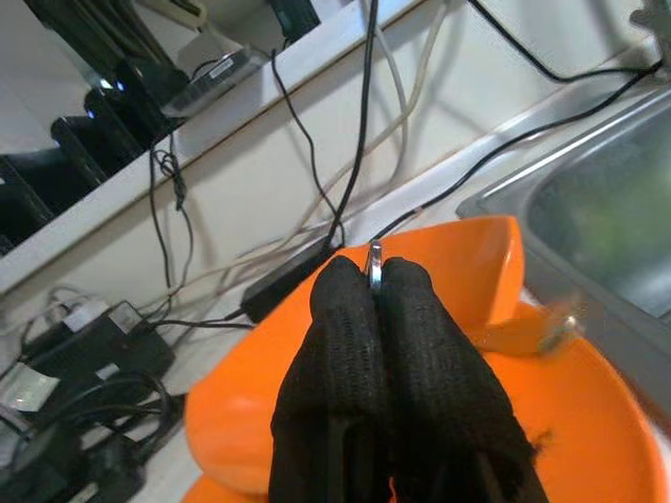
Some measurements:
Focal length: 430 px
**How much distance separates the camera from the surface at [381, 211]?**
53.3 centimetres

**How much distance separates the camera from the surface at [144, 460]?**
36.4 centimetres

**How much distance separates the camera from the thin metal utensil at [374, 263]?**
9.7 centimetres

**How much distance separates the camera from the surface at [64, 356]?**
49.3 centimetres

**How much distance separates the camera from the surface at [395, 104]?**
49.5 centimetres

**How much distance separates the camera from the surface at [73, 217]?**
53.5 centimetres

